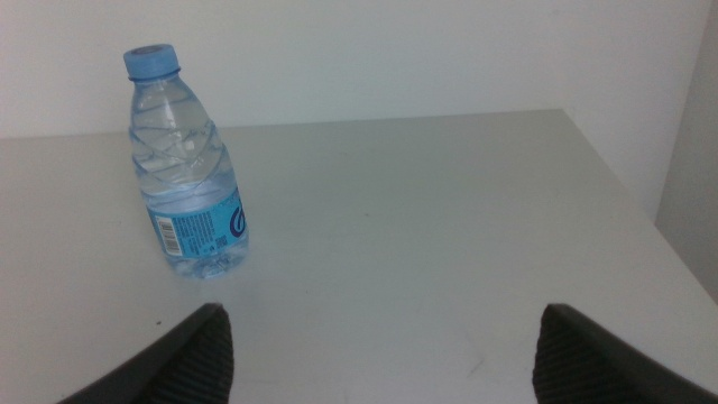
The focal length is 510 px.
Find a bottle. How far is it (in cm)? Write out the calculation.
Position in the image: (181, 156)
Edges: (145, 47), (216, 275)
Span in the image = √((216 − 145)² + (275 − 47)²) = 239 px
Actual span ≈ 16.8 cm
Distance from the camera = focal length × actual span / span in the image = 510 × 16.8 / 239 = 35.8 cm
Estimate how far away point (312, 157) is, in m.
0.566
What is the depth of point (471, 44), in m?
0.586
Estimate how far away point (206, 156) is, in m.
0.349
